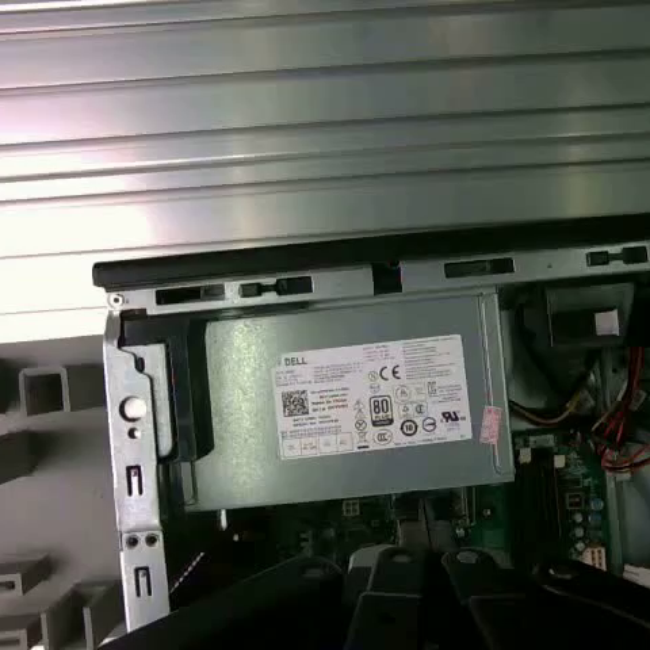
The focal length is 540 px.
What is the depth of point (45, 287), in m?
0.37
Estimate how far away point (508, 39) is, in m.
0.37
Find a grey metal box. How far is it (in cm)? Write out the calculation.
Pixel: (244, 473)
Edges: (211, 412), (503, 385)
Apparent size = √((503 - 211)² + (412 - 385)²) = 293 px
Actual size ≈ 11.7 cm
Depth = focal length × actual size / apparent size = 540 × 11.7 / 293 = 21.6 cm
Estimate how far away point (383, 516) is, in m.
0.35
